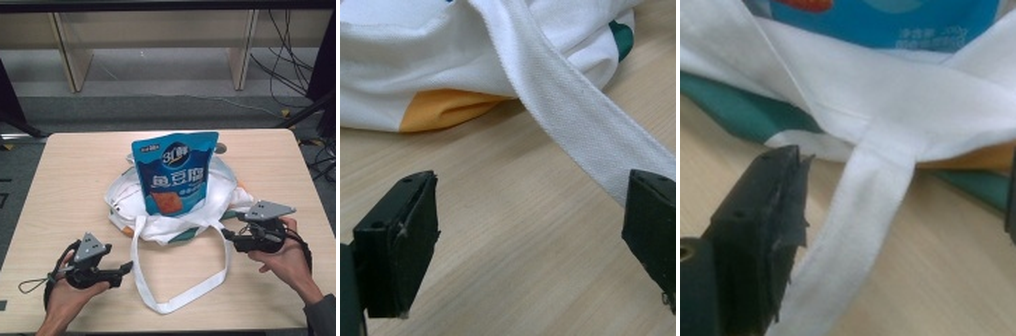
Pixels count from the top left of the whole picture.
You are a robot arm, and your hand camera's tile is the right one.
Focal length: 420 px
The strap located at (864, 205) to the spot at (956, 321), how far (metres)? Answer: about 0.062 m
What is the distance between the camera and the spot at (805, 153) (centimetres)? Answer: about 18.9 cm
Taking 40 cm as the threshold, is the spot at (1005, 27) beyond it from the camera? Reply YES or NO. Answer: NO
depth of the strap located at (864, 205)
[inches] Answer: about 5.5 in
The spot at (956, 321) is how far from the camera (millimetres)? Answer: about 160 mm
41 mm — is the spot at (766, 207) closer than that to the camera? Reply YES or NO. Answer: NO
